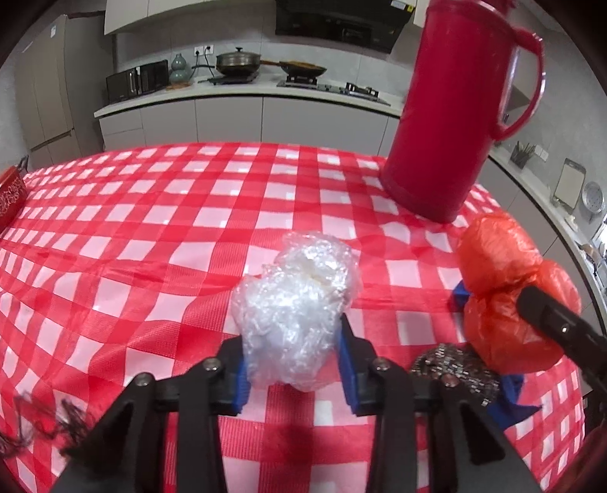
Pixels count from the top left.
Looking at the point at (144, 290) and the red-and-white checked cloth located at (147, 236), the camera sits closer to the point at (144, 290).
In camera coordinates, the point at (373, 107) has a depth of 49.0 inches.
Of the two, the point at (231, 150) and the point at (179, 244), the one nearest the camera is the point at (179, 244).
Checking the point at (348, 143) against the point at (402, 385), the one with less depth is the point at (402, 385).
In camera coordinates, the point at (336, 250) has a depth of 4.6 inches.
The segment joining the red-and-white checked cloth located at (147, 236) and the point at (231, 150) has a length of 8.3 inches.
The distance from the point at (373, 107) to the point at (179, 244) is 58.0 inches.
